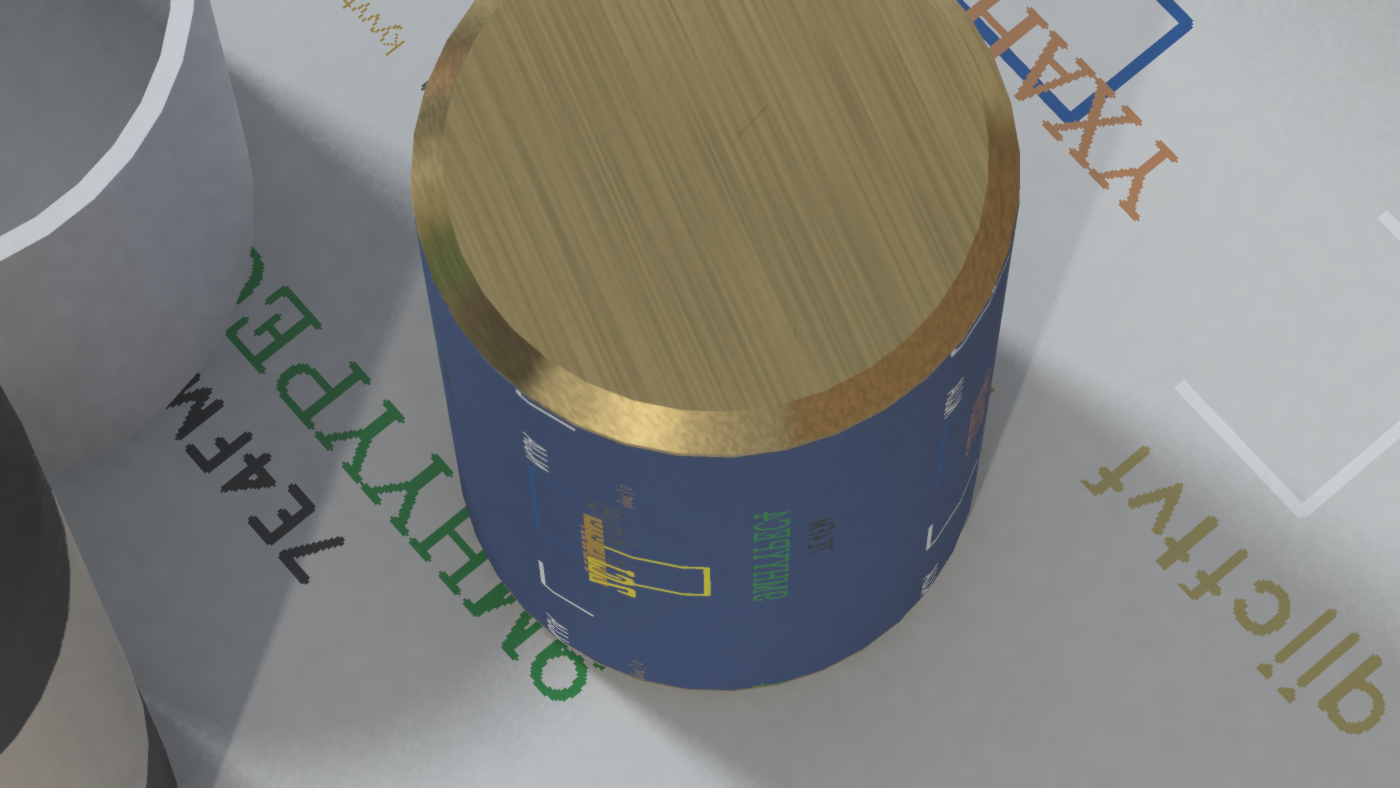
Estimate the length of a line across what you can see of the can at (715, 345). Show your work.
True size ≈ 7.0 cm
Edges: (436, 345), (996, 345)
Size in the image = 996 − 436 = 560 px
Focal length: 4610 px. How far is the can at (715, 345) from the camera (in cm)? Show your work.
Distance from the camera = focal length × true size ÷ size in the image = 4610 × 7.0 ÷ 560 = 57.6 cm
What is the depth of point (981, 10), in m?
0.683
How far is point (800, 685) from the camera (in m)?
0.648
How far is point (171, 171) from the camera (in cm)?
60.7
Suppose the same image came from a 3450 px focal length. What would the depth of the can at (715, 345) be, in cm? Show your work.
Distance from the camera = focal length × true size ÷ size in the image = 3450 × 7.0 ÷ 560 = 43.1 cm
